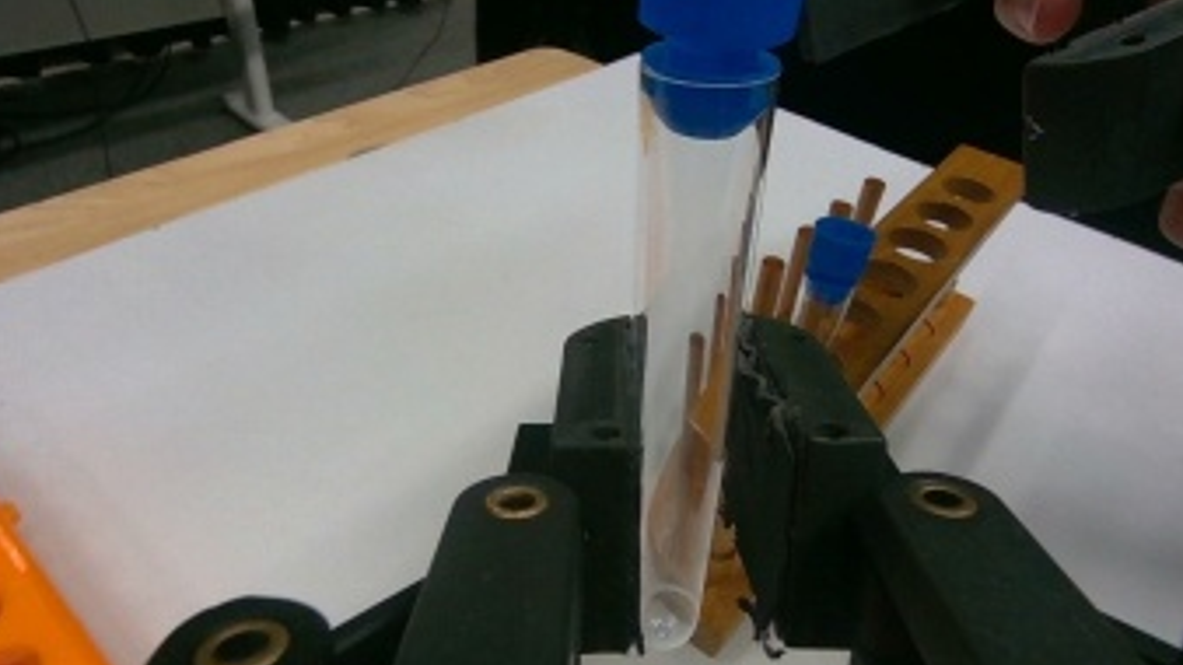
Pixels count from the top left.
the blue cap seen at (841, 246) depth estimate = 20 centimetres.
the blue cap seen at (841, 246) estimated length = 2 centimetres.
